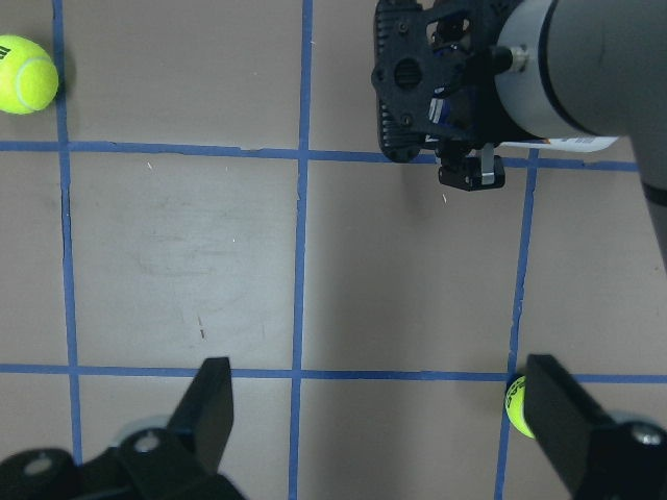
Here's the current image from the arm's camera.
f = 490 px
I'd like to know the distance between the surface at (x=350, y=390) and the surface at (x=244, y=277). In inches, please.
I'd say 6.7 in.

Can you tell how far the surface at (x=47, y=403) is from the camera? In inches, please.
20.6 in, roughly.

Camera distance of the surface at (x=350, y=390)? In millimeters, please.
Its depth is about 535 mm.

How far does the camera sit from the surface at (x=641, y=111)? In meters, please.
Roughly 0.158 m from the viewpoint.

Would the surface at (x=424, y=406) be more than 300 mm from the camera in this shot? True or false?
true

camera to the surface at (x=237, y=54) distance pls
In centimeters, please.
47.2 cm, roughly.

